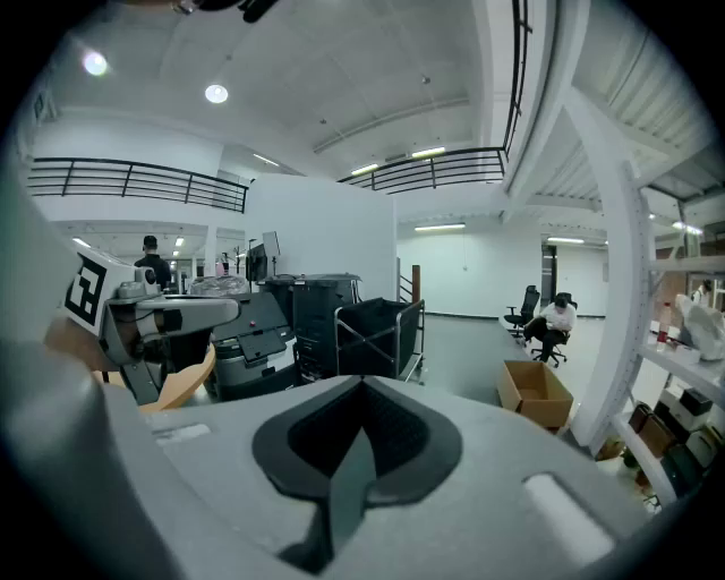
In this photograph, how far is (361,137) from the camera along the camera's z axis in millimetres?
4458

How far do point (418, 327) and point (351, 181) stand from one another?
13.653 ft

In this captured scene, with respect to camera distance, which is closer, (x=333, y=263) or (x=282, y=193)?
(x=333, y=263)

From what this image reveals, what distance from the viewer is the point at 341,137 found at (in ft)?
14.356

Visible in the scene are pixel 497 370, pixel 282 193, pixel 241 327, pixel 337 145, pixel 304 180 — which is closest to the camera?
pixel 241 327

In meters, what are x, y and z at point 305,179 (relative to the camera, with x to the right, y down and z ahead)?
(-0.993, -1.867, 2.483)

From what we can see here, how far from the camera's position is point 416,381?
156.0 cm

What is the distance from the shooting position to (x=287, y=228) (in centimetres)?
265.8

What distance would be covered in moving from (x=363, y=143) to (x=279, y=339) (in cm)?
650.9

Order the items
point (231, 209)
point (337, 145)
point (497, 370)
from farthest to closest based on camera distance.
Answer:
point (337, 145) → point (231, 209) → point (497, 370)

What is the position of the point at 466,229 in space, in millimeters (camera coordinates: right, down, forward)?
(2556, -1559, 3815)

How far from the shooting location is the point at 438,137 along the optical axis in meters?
4.177

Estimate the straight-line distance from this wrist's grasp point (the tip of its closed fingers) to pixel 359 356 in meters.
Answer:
1.193

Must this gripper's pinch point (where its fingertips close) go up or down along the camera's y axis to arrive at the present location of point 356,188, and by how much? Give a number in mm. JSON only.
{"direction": "up", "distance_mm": 1417}

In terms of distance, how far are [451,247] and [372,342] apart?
3.915 m

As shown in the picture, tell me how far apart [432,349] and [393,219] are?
1.835 m

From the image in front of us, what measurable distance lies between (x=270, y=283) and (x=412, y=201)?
10.330 feet

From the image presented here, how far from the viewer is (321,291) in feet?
4.623

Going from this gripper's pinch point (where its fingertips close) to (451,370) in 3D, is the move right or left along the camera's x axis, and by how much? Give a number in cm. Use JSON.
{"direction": "right", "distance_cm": 97.6}

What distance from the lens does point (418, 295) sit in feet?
10.935

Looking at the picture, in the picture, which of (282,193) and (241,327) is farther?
(282,193)

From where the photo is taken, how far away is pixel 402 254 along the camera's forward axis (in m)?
4.682

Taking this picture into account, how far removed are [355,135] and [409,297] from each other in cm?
522.9

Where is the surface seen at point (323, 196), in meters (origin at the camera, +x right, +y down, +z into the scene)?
(-0.610, -1.398, 2.304)

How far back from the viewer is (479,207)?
2.709 m

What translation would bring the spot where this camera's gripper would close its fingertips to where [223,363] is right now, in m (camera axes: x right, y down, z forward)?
(-0.733, 0.325, 0.603)
